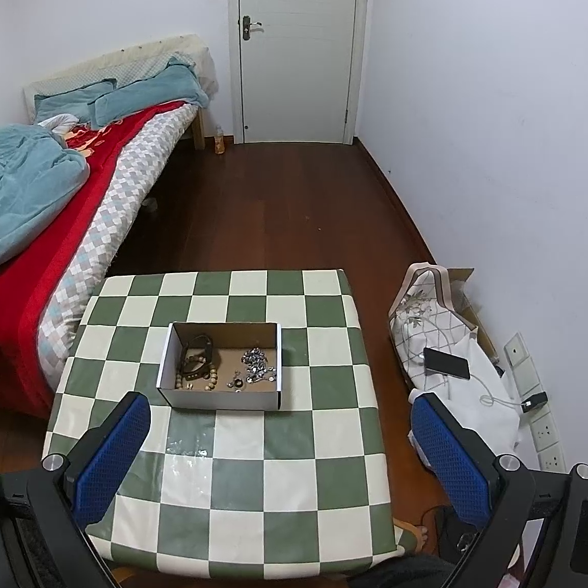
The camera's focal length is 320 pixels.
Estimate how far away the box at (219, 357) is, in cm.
51.7
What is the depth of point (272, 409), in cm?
47.4
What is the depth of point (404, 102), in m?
1.302
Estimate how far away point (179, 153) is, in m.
2.152
